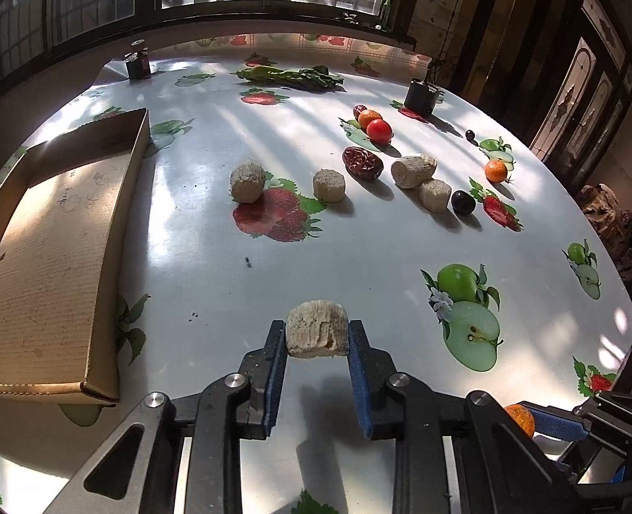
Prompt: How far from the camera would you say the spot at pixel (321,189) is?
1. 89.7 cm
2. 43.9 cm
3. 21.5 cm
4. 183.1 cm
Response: 3

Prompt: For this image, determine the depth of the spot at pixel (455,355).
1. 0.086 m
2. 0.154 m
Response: 2

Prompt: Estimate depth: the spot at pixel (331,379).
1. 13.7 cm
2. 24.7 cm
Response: 1

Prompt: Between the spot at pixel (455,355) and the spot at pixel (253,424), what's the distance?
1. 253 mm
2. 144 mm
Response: 2

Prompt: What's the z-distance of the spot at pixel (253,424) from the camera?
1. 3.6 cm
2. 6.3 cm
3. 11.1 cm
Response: 2

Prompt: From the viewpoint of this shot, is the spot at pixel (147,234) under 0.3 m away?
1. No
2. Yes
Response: 2

